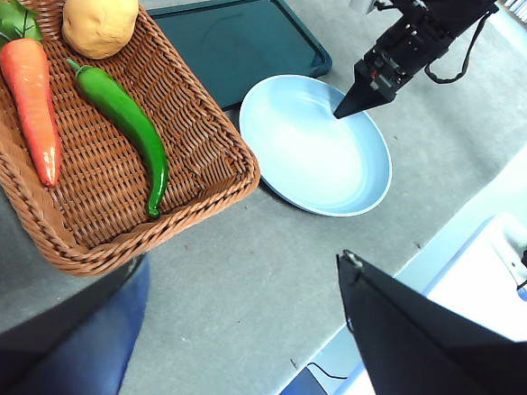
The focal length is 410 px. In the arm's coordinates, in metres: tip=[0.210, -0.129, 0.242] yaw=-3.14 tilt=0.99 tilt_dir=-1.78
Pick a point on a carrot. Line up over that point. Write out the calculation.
Carrot: at (30, 101)
Where the gripper would land: (152, 379)
Gap right in the image ≈ -0.135 m
Gap up in the image ≈ 0.199 m
Image right, in the arm's axes = (cos(yaw), sin(yaw)) = (cos(-3.14), sin(-3.14)) = (-1.000, -0.002)
Image up, in the arm's axes = (-sin(yaw), cos(yaw)) = (0.002, -1.000)
Move = gap right * image right + gap up * image up = -0.135 * (-1.000, -0.002) + 0.199 * (0.002, -1.000) = (0.135, -0.199) m
Target = tip + move = (0.210, -0.129) + (0.135, -0.199) = (0.345, -0.328) m
Length of the move = sqrt(0.135^2 + (-0.199)^2) = 0.240 m
Lined up before the move (within 0.02 m)? 0.240 >= 0.02, so no
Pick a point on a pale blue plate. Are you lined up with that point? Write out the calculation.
Pale blue plate: at (320, 165)
Where the gripper would land: (152, 379)
Gap right in the image ≈ 0.167 m
Gap up in the image ≈ 0.239 m
Image right, in the arm's axes = (cos(yaw), sin(yaw)) = (cos(-3.14), sin(-3.14)) = (-1.000, -0.002)
Image up, in the arm's axes = (-sin(yaw), cos(yaw)) = (0.002, -1.000)
Move = gap right * image right + gap up * image up = 0.167 * (-1.000, -0.002) + 0.239 * (0.002, -1.000) = (-0.167, -0.239) m
Target = tip + move = (0.210, -0.129) + (-0.167, -0.239) = (0.043, -0.368) m
Length of the move = sqrt((-0.167)^2 + (-0.239)^2) = 0.292 m
Lined up (within 0.02 m)? 0.292 >= 0.02, so no
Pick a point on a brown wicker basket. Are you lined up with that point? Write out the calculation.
Brown wicker basket: at (213, 178)
Where the gripper would land: (152, 379)
Gap right in the image ≈ 0.031 m
Gap up in the image ≈ 0.172 m
Image right, in the arm's axes = (cos(yaw), sin(yaw)) = (cos(-3.14), sin(-3.14)) = (-1.000, -0.002)
Image up, in the arm's axes = (-sin(yaw), cos(yaw)) = (0.002, -1.000)
Move = gap right * image right + gap up * image up = 0.031 * (-1.000, -0.002) + 0.172 * (0.002, -1.000) = (-0.031, -0.172) m
Target = tip + move = (0.210, -0.129) + (-0.031, -0.172) = (0.179, -0.301) m
Length of the move = sqrt((-0.031)^2 + (-0.172)^2) = 0.175 m
Lined up (within 0.02 m)? 0.175 >= 0.02, so no
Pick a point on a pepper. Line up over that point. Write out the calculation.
Pepper: at (126, 119)
Where the gripper would land: (152, 379)
Gap right in the image ≈ -0.057 m
Gap up in the image ≈ 0.208 m
Image right, in the arm's axes = (cos(yaw), sin(yaw)) = (cos(-3.14), sin(-3.14)) = (-1.000, -0.002)
Image up, in the arm's axes = (-sin(yaw), cos(yaw)) = (0.002, -1.000)
Move = gap right * image right + gap up * image up = -0.057 * (-1.000, -0.002) + 0.208 * (0.002, -1.000) = (0.057, -0.208) m
Target = tip + move = (0.210, -0.129) + (0.057, -0.208) = (0.267, -0.337) m
Length of the move = sqrt(0.057^2 + (-0.208)^2) = 0.216 m
Lined up before the move (within 0.02 m)? 0.216 >= 0.02, so no
